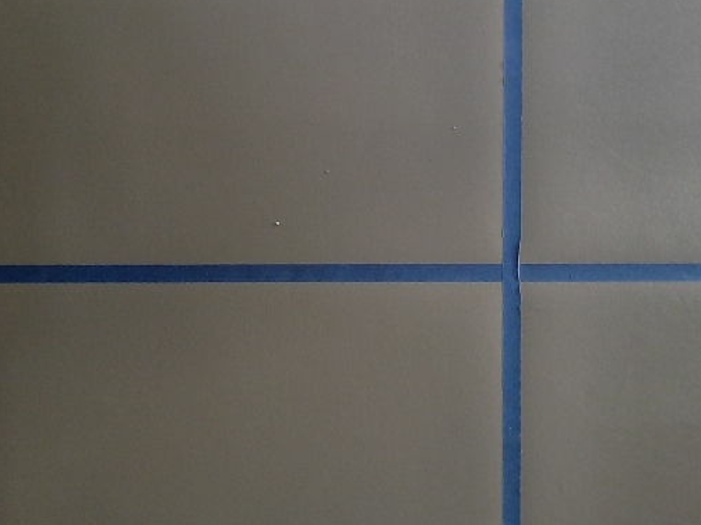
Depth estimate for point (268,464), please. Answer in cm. Around 36.2 cm.
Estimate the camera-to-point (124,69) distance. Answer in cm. Around 36.4 cm.
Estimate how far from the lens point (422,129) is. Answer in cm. Around 35.5 cm.
